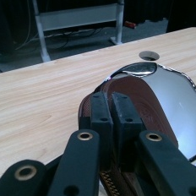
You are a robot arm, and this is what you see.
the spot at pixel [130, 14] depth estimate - 2.23m
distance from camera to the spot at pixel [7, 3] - 1.50m
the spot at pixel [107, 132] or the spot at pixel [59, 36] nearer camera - the spot at pixel [107, 132]
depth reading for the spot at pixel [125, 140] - 0.08m
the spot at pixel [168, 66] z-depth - 0.43m
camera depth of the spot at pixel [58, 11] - 1.57m
